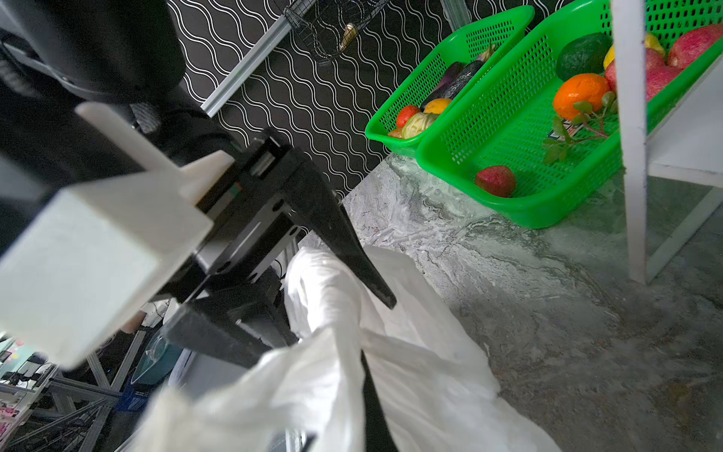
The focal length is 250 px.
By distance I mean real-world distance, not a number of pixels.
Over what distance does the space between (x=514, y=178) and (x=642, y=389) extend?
252 millimetres

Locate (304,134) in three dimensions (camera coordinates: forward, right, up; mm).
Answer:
(698, -120, 220)

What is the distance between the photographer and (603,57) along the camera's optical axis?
0.396 meters

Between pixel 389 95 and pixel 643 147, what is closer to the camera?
pixel 643 147

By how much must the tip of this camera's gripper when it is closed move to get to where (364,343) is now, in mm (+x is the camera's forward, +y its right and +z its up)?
(33, 9, -8)

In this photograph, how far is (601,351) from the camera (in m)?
0.245

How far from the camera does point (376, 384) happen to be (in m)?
0.120

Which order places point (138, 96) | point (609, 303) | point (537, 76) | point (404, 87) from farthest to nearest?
point (404, 87) > point (537, 76) > point (609, 303) > point (138, 96)

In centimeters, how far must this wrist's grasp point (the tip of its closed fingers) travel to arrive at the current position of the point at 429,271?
35.3

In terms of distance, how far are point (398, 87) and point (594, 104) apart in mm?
438

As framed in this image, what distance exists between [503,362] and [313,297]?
0.916ft

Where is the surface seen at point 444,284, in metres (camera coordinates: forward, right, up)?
(0.389, 0.148, -0.094)

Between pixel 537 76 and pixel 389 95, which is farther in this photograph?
pixel 389 95

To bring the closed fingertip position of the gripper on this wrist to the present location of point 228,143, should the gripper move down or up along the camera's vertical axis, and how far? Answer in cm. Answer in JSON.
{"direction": "up", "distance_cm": 9.5}

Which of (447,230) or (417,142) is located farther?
(417,142)

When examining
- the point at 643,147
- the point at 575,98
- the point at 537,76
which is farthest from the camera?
the point at 537,76

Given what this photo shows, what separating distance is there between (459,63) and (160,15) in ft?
2.438

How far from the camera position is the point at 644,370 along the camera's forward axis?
0.222 meters

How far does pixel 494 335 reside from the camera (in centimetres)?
30.9

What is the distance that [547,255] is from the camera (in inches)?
12.66

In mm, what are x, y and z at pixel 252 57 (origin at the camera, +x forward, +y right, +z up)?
(571, -215, 341)

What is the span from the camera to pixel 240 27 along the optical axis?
0.557m

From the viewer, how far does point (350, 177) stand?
794mm

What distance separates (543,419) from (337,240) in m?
0.284

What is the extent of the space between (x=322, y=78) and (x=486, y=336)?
632 millimetres

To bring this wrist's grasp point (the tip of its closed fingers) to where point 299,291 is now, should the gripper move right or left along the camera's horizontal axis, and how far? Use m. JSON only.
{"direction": "left", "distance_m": 0.026}

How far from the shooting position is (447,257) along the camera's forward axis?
16.22 inches
